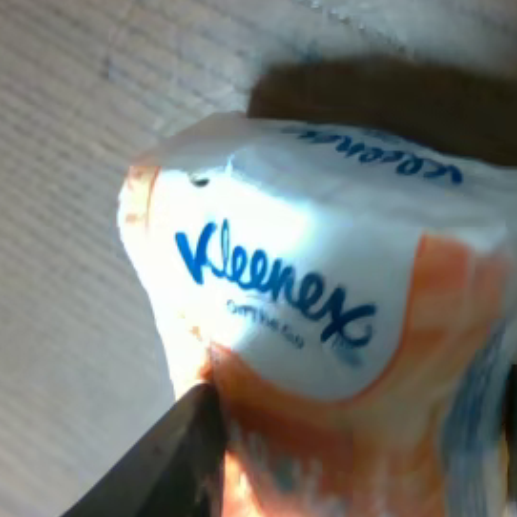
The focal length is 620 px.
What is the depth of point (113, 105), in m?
0.107
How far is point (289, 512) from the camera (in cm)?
8.4
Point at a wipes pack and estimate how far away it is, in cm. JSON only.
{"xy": [338, 248], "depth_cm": 6.9}
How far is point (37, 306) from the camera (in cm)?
13.8
